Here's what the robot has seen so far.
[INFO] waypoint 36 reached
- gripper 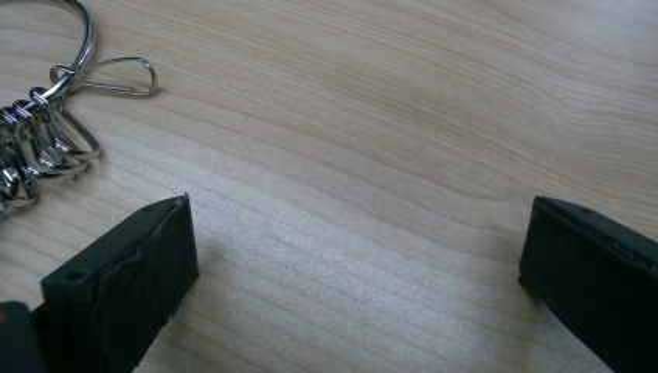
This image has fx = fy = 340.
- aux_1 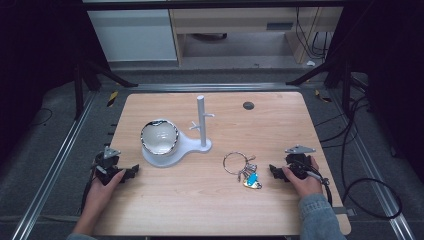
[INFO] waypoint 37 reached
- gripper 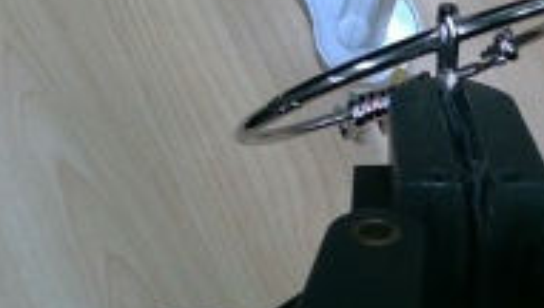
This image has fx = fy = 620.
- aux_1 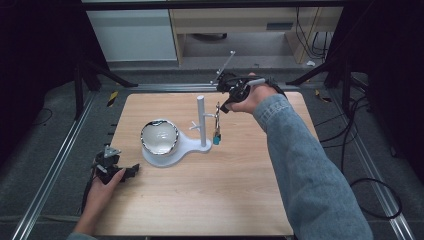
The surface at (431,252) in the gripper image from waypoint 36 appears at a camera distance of 10.0 cm.
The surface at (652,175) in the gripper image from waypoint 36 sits 11.2 cm from the camera.
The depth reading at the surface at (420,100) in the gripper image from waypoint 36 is 12.5 cm.
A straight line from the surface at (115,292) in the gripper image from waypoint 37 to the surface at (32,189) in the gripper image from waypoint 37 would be 6.8 cm long.
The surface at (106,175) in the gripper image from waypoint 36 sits 11.0 cm from the camera.
